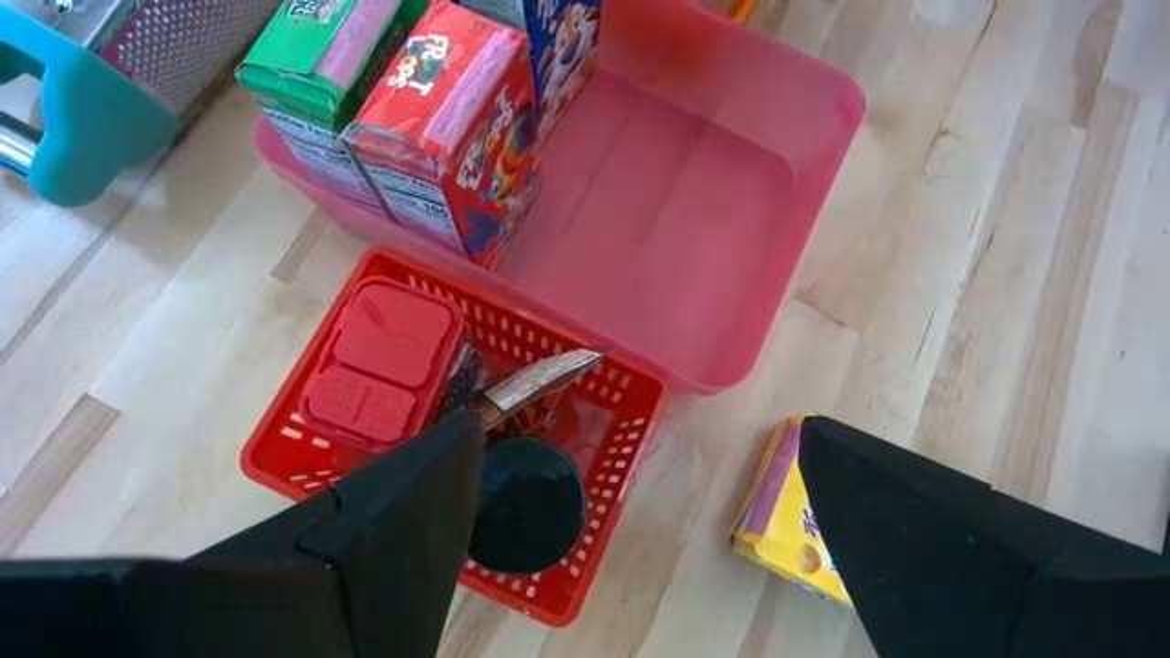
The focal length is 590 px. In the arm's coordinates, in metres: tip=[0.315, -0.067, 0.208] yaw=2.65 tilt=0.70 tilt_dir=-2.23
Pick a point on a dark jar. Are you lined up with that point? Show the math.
Dark jar: pixel (521, 512)
Spot straight below the gripper: (585, 483)
Gap right in the picture ≈ -0.021 m
Gap up in the picture ≈ -0.010 m
Picture right, in the arm's axes = (cos(yaw), sin(yaw)) = (cos(2.65), sin(2.65)) = (-0.882, 0.472)
Picture up, in the arm's axes = (-sin(yaw), cos(yaw)) = (-0.472, -0.882)
Move = gap right × picture right + gap up × picture up = -0.021 × (-0.882, 0.472) + (-0.010) × (-0.472, -0.882) = (0.023, -0.001) m
New position = tip + move = (0.315, -0.067) + (0.023, -0.001) = (0.338, -0.068) m
Length of the move = √(0.023² + (-0.001)²) = 0.023 m
Lined up (within 0.02 m)? 0.023 ≥ 0.02, so no
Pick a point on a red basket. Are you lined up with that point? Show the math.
Red basket: pixel (604, 393)
Spot straight below the gripper: (585, 483)
Gap right in the picture ≈ 0.021 m
Gap up in the picture ≈ 0.052 m
Picture right, in the arm's axes = (cos(yaw), sin(yaw)) = (cos(2.65), sin(2.65)) = (-0.882, 0.472)
Picture up, in the arm's axes = (-sin(yaw), cos(yaw)) = (-0.472, -0.882)
Move = gap right × picture right + gap up × picture up = 0.021 × (-0.882, 0.472) + 0.052 × (-0.472, -0.882) = (-0.043, -0.036) m
New position = tip + move = (0.315, -0.067) + (-0.043, -0.036) = (0.272, -0.103) m
Length of the move = √((-0.043)² + (-0.036)²) = 0.056 m
Lined up (within 0.02 m)? 0.056 ≥ 0.02, so no
